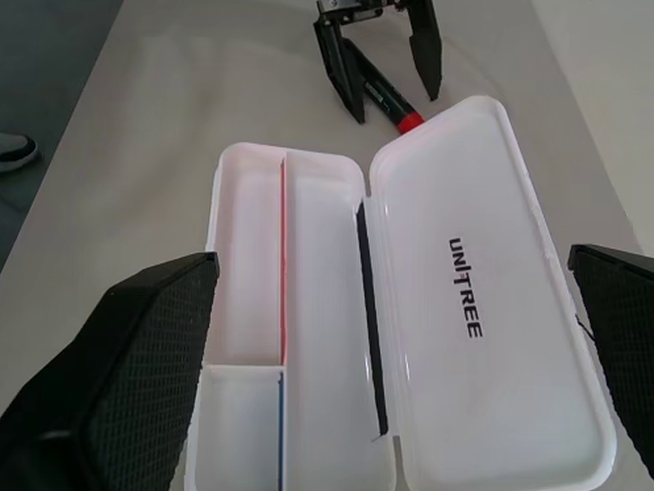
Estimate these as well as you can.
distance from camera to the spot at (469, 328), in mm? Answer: approximately 227 mm
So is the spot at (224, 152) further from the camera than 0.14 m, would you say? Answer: yes
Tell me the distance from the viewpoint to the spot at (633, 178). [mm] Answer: approximately 393 mm
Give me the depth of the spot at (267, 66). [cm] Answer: approximately 36.7 cm
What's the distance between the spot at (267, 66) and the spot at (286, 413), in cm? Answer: approximately 24.0 cm
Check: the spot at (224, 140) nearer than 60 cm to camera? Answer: yes
